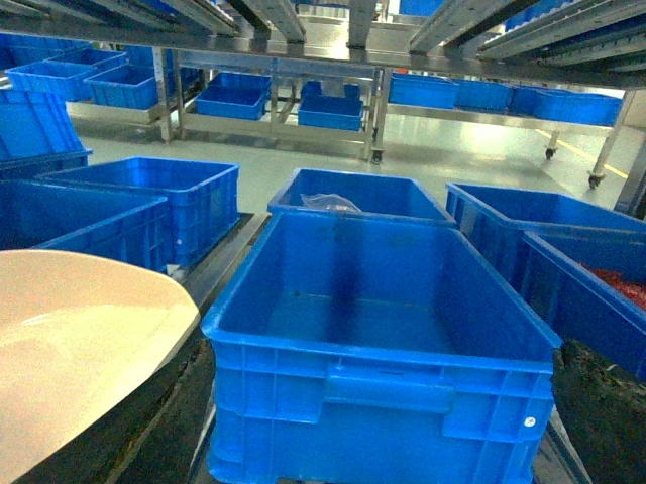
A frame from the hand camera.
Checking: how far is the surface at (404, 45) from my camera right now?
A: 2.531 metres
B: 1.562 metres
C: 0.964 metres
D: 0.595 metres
C
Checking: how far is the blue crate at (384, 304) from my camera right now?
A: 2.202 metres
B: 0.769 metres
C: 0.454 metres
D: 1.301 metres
B
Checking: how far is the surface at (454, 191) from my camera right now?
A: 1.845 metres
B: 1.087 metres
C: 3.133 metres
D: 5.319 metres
B
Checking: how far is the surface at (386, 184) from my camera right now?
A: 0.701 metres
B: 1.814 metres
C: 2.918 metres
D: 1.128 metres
D
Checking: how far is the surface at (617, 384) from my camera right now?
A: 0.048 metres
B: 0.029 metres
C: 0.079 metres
C
